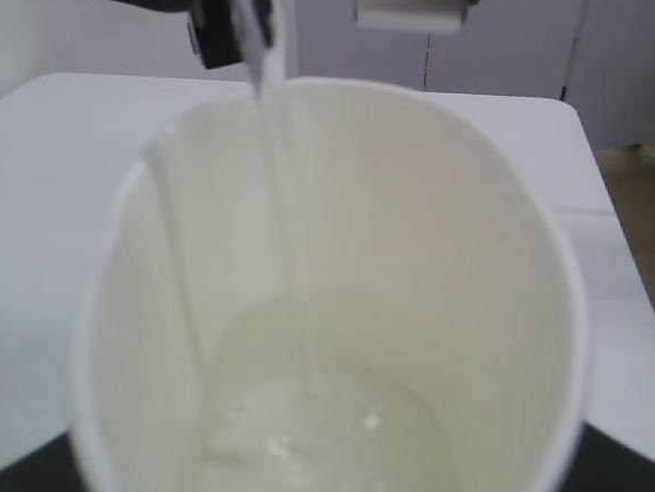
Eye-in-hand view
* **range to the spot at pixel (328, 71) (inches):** 61.2
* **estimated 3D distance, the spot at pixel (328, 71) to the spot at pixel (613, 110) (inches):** 35.8
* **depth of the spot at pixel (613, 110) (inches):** 68.3
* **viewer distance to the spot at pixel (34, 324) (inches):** 12.7
